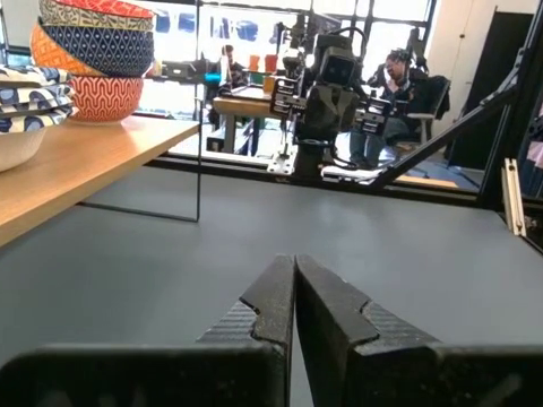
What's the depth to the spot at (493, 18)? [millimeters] around 3804 millimetres
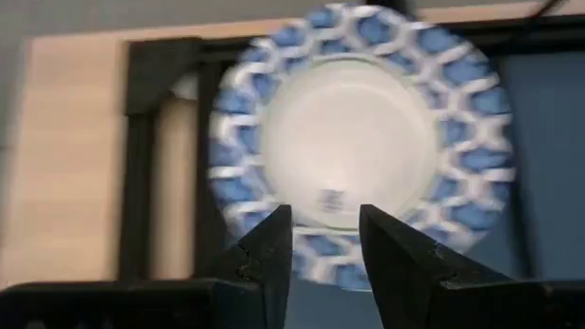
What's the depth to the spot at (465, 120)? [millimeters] around 210 millimetres
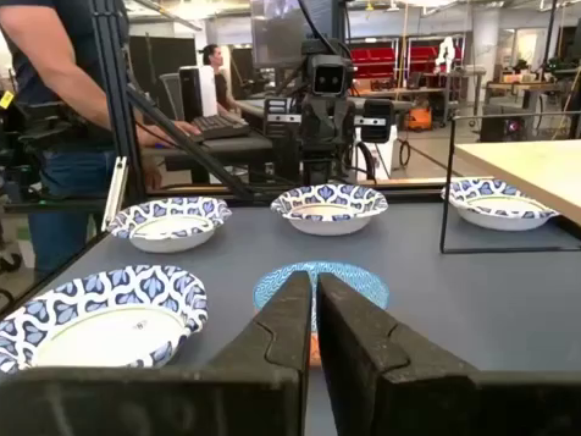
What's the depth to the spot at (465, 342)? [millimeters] around 386 millimetres
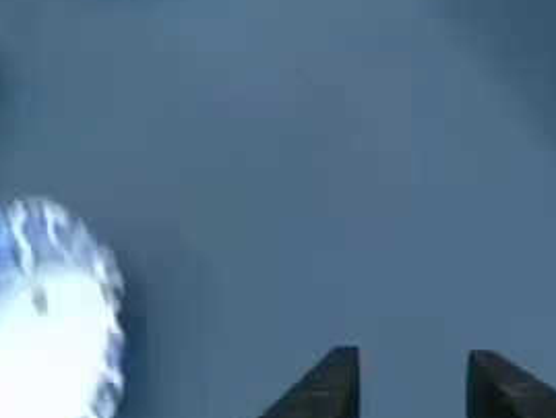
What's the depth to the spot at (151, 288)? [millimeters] around 463 millimetres
